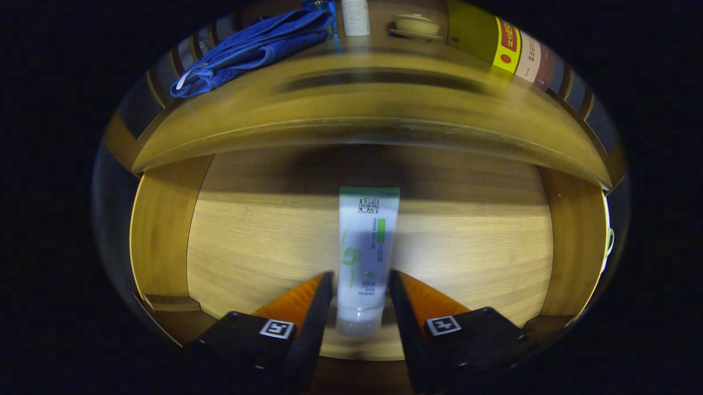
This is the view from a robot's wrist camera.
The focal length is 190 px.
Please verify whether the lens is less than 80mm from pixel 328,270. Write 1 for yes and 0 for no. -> 0
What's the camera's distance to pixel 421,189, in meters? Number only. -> 0.165
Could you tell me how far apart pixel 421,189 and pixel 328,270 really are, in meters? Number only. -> 0.120
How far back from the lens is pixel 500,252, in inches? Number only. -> 5.1
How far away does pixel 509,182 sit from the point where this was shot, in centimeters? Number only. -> 15.5
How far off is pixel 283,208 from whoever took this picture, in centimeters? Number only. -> 17.8
